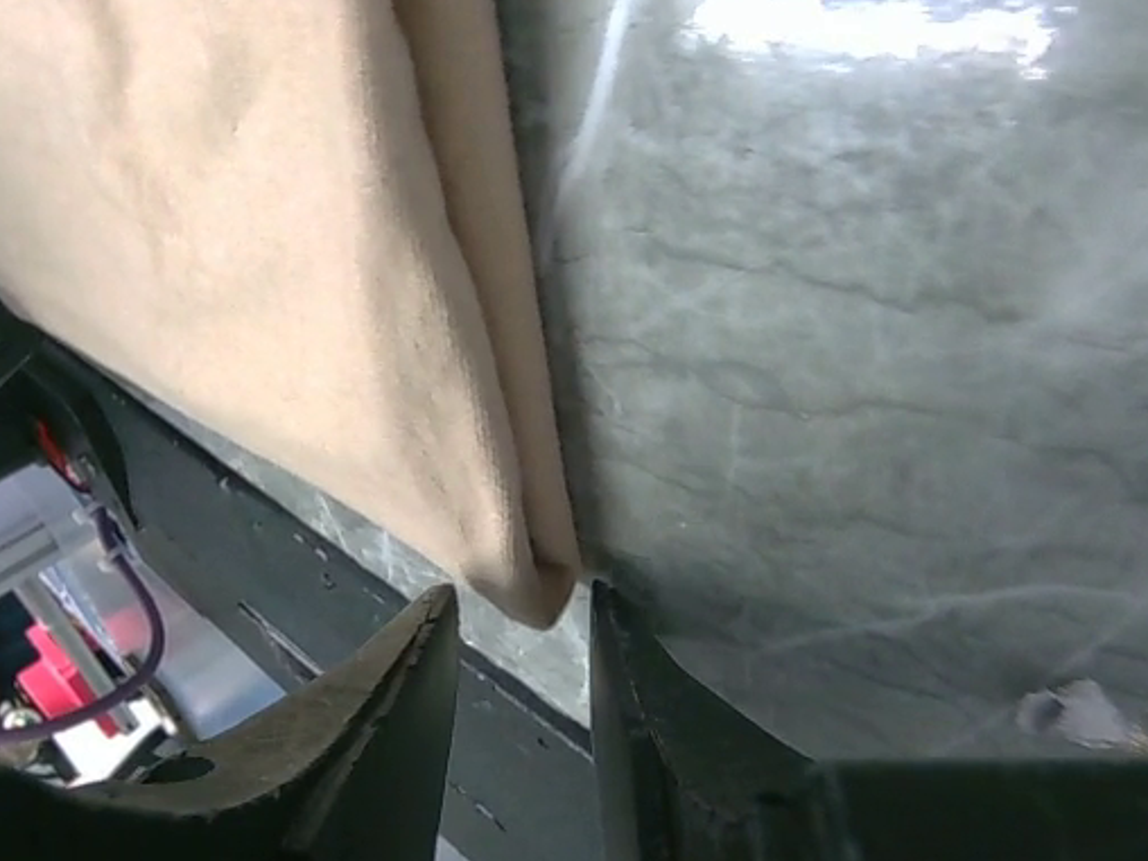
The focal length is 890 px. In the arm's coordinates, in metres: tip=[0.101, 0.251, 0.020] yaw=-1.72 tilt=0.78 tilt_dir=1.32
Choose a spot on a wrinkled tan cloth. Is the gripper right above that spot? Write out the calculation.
Wrinkled tan cloth: at (231, 175)
Going straight down, the gripper lands at: (521, 609)
Error right in the image: about -0.054 m
Error up in the image: about 0.060 m
Image right, in the arm's axes = (cos(yaw), sin(yaw)) = (cos(-1.72), sin(-1.72)) = (-0.149, -0.989)
Image up, in the arm's axes = (-sin(yaw), cos(yaw)) = (0.989, -0.149)
Move = error right * image right + error up * image up = -0.054 * (-0.149, -0.989) + 0.060 * (0.989, -0.149) = (0.067, 0.044) m
Goal = tip + move = (0.101, 0.251) + (0.067, 0.044) = (0.168, 0.295) m
Distance to move = sqrt(0.067^2 + 0.044^2) = 0.080 m
Lined up (within 0.02 m)? 0.080 >= 0.02, so no
